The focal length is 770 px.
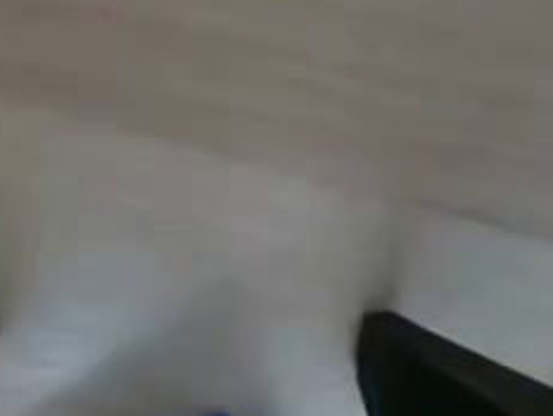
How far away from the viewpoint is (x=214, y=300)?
102mm

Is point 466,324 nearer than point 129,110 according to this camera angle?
No

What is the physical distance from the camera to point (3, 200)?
0.090m

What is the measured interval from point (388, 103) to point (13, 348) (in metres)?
0.059

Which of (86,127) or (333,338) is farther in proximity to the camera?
(333,338)

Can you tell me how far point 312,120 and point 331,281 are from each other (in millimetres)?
23

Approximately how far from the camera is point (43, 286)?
0.097 meters

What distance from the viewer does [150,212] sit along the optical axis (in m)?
0.093

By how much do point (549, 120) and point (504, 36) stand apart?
0.47 inches

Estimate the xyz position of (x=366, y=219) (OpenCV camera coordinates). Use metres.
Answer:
(0.010, 0.001, 0.098)

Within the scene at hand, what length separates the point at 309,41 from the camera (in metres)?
0.085

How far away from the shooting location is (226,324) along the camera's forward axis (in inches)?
4.09

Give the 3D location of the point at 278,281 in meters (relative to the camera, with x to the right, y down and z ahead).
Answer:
(0.000, 0.009, 0.101)

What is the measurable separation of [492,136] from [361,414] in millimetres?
45

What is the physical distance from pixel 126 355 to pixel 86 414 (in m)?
0.013

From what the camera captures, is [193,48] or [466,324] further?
[466,324]

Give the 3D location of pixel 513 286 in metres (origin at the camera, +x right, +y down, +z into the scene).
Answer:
(0.029, 0.010, 0.106)

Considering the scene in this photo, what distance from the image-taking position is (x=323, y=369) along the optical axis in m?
0.110

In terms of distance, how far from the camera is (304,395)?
112 mm

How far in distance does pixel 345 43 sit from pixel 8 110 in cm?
3.8

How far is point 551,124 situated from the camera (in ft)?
0.310
